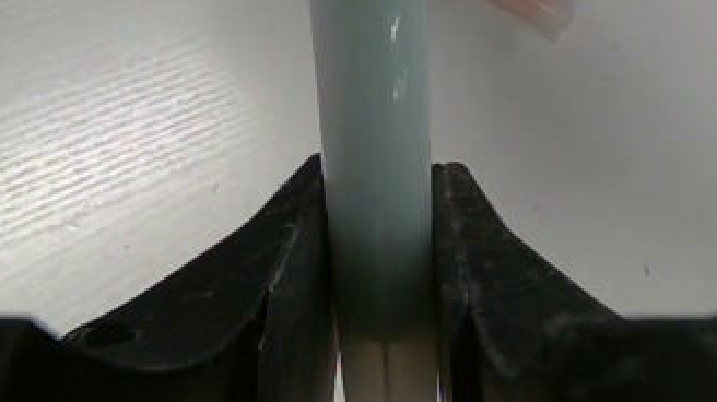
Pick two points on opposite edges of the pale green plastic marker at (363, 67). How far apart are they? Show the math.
Real span ≈ 1.4 cm
Opposite edges: (316, 69), (427, 66)
Apparent span = √((427 − 316)² + (69 − 66)²) = 111 px
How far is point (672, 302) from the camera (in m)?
0.401
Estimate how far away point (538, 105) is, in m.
0.416
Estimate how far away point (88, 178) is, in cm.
28.8
